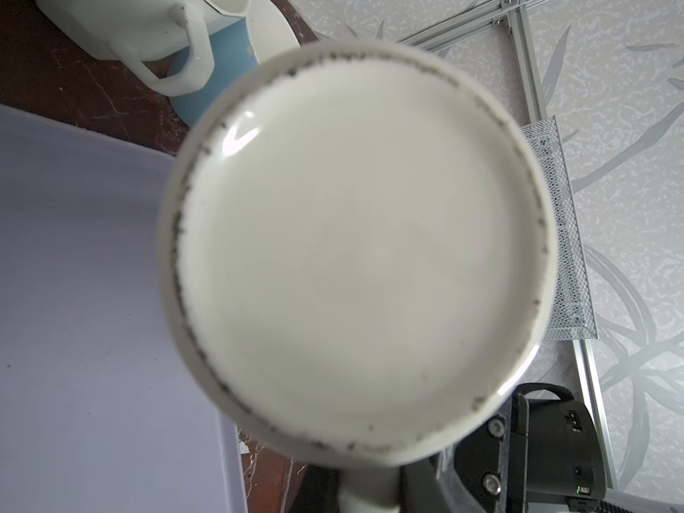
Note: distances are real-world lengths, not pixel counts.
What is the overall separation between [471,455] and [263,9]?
0.32m

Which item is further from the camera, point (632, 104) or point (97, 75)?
point (632, 104)

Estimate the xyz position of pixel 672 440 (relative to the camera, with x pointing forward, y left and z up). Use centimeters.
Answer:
(48.3, -58.4, -30.5)

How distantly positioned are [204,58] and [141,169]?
103mm

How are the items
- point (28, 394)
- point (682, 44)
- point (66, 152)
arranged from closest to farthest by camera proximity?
1. point (28, 394)
2. point (66, 152)
3. point (682, 44)

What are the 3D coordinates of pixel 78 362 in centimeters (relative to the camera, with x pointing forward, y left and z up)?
(19.4, 15.4, -5.8)

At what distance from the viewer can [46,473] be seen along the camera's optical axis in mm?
176

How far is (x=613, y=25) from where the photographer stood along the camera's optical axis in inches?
20.38

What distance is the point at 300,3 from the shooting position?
1.828 feet

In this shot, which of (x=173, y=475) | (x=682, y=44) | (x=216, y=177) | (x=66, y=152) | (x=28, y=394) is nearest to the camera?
(x=216, y=177)

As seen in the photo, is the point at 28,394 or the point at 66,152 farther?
the point at 66,152

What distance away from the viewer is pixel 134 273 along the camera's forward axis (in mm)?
229

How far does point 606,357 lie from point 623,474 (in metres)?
0.20

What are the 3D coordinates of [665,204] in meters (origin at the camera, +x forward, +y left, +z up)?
(0.486, -0.579, 0.088)

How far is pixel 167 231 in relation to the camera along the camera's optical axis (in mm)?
56

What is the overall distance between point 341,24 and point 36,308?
65.8 centimetres

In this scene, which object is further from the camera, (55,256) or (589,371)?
(589,371)

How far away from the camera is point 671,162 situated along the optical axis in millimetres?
483

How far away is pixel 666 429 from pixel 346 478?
0.75 m

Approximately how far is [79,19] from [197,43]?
79 millimetres

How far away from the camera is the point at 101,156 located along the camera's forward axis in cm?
22.2

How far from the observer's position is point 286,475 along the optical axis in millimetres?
331

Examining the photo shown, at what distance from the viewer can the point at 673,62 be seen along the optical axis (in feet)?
1.57
